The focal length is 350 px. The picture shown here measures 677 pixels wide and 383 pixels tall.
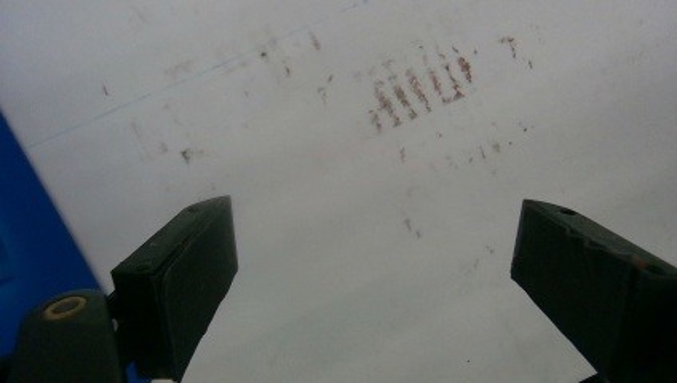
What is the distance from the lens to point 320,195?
0.715ft

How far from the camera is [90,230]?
0.680ft

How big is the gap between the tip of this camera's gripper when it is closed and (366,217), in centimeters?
10.9

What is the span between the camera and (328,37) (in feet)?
0.68

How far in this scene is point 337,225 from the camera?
8.70 inches

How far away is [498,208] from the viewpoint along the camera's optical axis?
0.23m

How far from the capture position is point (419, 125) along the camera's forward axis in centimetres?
21.9

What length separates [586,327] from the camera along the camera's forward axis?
74mm

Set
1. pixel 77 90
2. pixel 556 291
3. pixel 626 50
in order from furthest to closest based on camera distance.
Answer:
pixel 626 50
pixel 77 90
pixel 556 291

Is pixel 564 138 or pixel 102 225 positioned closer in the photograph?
pixel 102 225

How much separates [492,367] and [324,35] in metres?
0.25

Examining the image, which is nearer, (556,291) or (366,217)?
(556,291)

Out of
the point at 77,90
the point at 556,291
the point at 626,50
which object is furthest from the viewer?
the point at 626,50

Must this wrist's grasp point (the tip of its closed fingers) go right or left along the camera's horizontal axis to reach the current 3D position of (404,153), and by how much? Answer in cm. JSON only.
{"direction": "right", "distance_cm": 3.2}

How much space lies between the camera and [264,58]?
20.6cm

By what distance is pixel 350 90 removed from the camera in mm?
213

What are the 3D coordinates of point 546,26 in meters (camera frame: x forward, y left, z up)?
(0.220, -0.133, 0.106)

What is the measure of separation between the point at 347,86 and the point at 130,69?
0.13 m

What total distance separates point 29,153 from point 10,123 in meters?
0.02

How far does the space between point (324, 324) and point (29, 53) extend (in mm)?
236

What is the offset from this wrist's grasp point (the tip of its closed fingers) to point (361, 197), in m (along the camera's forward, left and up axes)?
(0.107, -0.005, 0.004)

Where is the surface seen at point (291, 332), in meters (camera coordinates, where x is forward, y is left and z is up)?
(0.225, 0.031, -0.092)

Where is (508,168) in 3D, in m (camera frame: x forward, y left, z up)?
(0.228, -0.112, 0.016)

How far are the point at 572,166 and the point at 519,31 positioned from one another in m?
0.10

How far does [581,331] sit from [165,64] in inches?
8.90

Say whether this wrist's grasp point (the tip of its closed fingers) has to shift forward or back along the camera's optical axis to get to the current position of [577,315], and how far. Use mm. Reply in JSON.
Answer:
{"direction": "back", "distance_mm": 37}

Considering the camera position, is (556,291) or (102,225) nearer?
(556,291)
